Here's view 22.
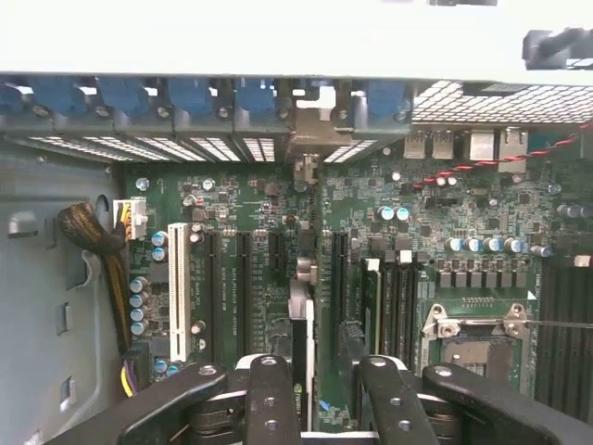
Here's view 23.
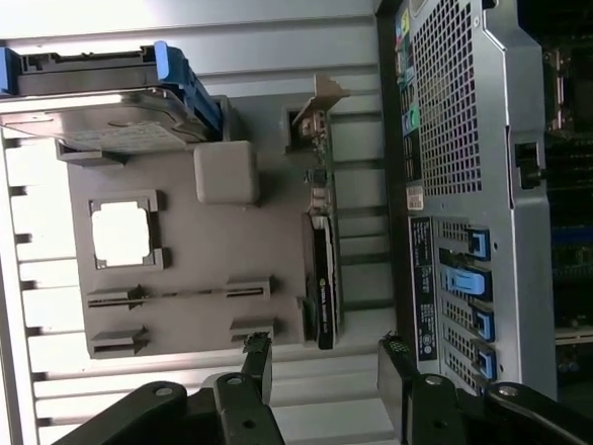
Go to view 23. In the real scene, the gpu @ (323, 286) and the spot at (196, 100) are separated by 5.4 inches, point to point.
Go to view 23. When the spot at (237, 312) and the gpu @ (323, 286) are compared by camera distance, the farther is the spot at (237, 312).
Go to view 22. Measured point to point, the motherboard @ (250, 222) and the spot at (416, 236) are 4.3 inches apart.
